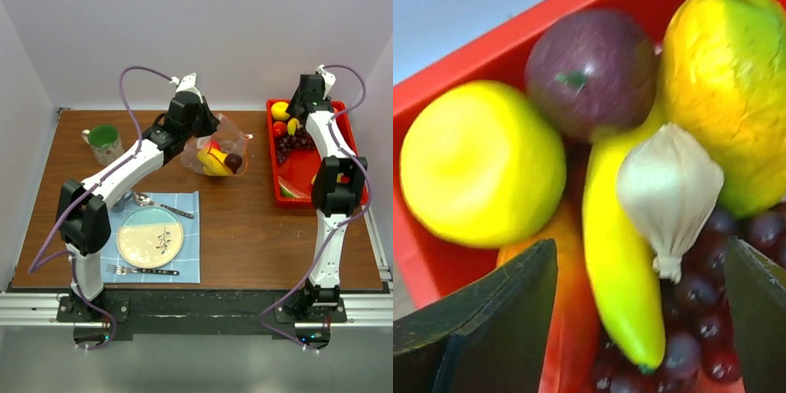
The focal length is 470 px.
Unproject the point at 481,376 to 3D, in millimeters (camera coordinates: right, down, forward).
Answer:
(-19, 31, 84)

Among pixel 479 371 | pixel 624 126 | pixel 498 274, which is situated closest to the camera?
pixel 479 371

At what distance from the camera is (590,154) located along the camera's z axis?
23.6cm

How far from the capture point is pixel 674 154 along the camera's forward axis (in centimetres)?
17.7

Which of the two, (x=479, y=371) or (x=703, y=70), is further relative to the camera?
(x=703, y=70)

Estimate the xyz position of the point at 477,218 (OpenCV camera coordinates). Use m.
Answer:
(-0.046, 0.009, 0.205)

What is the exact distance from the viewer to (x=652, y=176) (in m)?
0.18

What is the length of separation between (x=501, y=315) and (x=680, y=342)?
0.13 m

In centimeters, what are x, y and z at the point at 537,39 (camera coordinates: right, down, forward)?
(-2.3, -7.0, 21.3)

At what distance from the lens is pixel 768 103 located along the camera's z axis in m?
0.18

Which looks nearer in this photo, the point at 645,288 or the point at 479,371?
the point at 479,371

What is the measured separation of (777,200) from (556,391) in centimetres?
13.1

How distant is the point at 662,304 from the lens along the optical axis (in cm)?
20.8

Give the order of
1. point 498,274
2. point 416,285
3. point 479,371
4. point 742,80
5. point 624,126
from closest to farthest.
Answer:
point 479,371 → point 498,274 → point 742,80 → point 624,126 → point 416,285

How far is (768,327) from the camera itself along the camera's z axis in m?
0.09

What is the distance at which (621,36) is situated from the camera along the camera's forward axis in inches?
7.06

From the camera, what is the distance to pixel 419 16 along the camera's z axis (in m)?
0.26

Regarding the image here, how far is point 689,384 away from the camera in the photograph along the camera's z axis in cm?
22.8

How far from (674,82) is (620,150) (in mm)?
46

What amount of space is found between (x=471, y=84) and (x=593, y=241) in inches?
3.42

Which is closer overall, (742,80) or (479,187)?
(742,80)

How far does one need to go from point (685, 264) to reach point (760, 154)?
0.189 ft

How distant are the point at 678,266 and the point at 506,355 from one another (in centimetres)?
11.1
